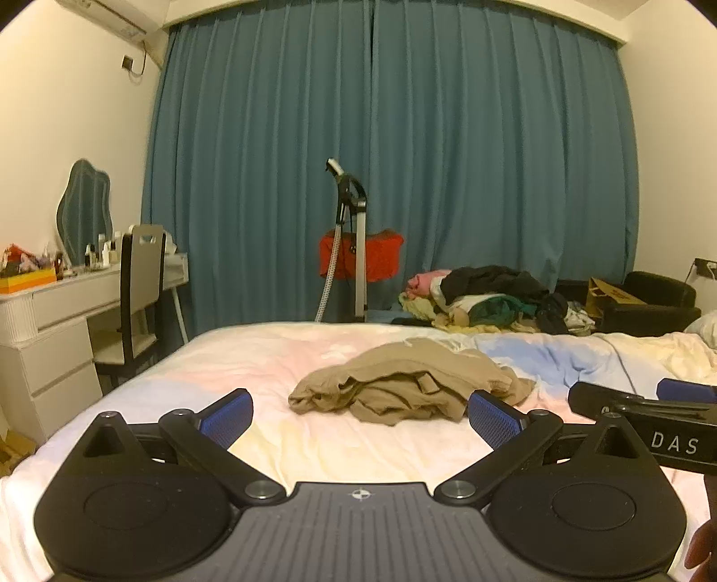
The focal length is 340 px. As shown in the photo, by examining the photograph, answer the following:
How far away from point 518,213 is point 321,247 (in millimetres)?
1112

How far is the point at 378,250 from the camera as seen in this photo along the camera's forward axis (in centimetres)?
143.9

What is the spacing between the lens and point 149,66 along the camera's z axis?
1.496m

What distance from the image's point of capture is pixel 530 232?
1.739 m

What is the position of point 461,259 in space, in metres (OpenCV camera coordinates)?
(0.513, -0.305, 1.798)

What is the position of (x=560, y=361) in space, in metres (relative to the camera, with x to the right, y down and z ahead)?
(0.376, 0.088, 0.584)

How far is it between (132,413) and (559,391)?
0.632m

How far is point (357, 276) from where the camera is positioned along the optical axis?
129.5 centimetres

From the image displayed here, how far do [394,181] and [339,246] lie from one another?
2.062 ft

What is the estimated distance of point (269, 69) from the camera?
163.2cm

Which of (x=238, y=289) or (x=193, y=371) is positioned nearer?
(x=193, y=371)

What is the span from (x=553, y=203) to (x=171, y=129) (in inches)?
96.29

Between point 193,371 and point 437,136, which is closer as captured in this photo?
point 193,371

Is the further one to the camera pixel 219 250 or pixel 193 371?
pixel 219 250

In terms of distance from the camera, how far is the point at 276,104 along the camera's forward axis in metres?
1.681

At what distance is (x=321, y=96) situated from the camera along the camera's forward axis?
1662mm

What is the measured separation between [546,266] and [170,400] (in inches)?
76.30

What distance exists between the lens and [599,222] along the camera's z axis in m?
1.732

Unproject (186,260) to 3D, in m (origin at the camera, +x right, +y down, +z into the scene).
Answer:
(-1.089, -0.331, 1.833)

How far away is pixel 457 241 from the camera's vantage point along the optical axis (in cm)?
177.8

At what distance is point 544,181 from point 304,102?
4.822 ft
